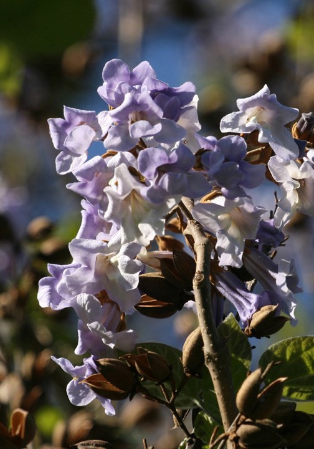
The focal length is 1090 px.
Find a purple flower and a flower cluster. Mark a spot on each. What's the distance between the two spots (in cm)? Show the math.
Purple flower: at (133, 209), depth ≈ 68.8 cm
Flower cluster: at (156, 194), depth ≈ 67.7 cm
Difference across the image ≈ 1.7 cm
Depth difference = 68.8 − 67.7 = 1.1 cm
Straight-line distance = √(difference across the image² + depth difference²) = √(1.7² + 1.1²) = 2.0 cm
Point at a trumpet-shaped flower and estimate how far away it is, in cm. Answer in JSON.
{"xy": [265, 121], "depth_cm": 74.5}
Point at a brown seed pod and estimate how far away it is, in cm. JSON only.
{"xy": [149, 365], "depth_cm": 69.0}
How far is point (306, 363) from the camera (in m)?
0.722
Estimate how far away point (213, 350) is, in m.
0.649
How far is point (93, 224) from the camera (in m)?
0.735
